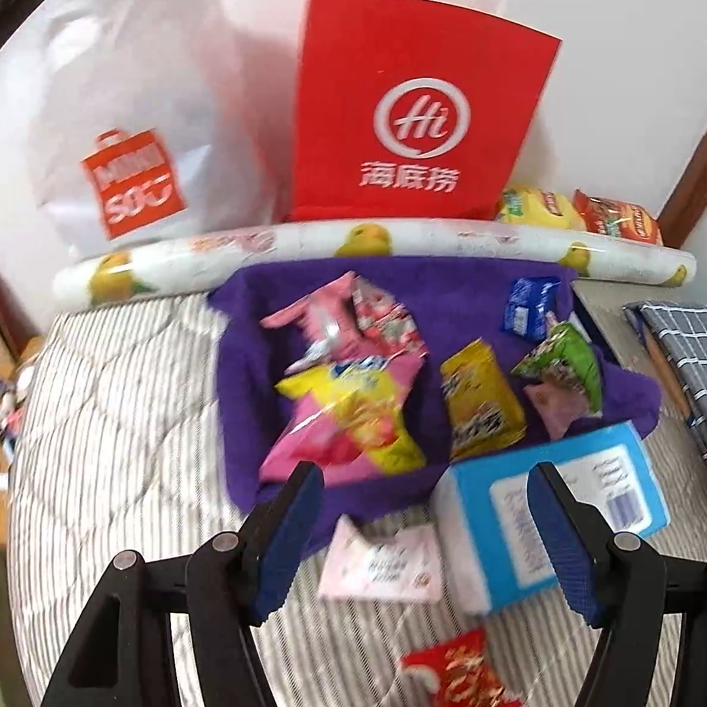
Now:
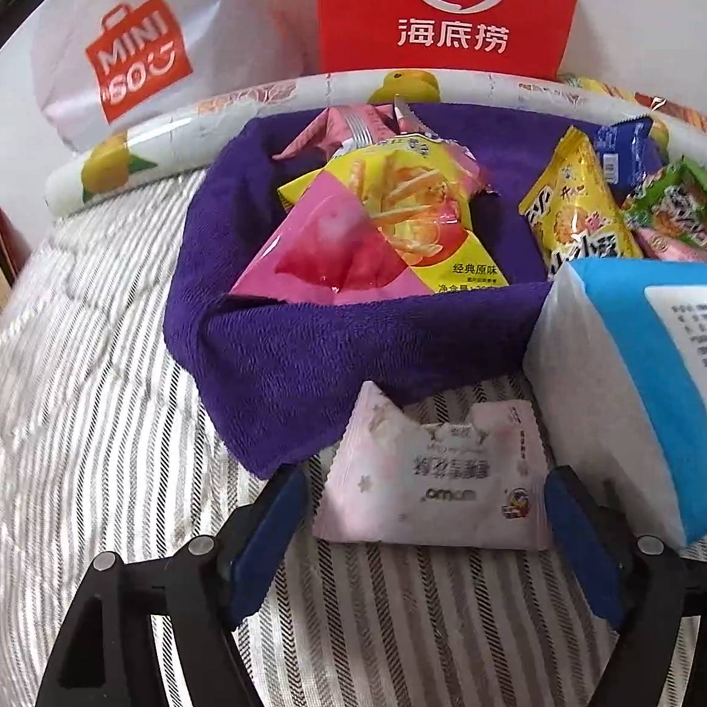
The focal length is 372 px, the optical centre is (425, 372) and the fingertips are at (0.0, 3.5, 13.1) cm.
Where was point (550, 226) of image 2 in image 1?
[455, 407]
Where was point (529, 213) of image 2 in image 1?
[444, 387]
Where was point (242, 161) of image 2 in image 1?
[245, 346]
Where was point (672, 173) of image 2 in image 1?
[558, 348]
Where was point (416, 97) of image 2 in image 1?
[371, 253]
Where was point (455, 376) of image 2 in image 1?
[390, 509]
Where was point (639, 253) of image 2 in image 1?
[521, 414]
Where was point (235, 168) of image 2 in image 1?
[241, 351]
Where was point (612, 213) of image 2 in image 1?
[498, 398]
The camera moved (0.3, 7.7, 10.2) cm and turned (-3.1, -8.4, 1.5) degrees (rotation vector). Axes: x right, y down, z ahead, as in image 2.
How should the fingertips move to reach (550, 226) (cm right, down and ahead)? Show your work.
Match in image 1: (455, 407)
Lens distortion: too large to triangulate
Estimated depth ≈ 15.7 cm
Right of the camera ≈ 5.8 cm
Down from the camera ≈ -6.8 cm
From the fingertips = (right, down, depth) - fingertips = (5.8, -6.8, 15.7) - (0.0, 3.5, 13.1) = (5.8, -10.3, 2.6) cm
If I closed now, would that point be between the fingertips? no
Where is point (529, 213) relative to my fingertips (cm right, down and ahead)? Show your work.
Match in image 1: (444, 387)
Lens distortion: too large to triangulate
Estimated depth ≈ 17.5 cm
Right of the camera ≈ 5.4 cm
Down from the camera ≈ -8.2 cm
From the fingertips = (right, down, depth) - fingertips = (5.4, -8.2, 17.5) - (0.0, 3.5, 13.1) = (5.4, -11.7, 4.4) cm
If I closed now, would that point be between the fingertips? no
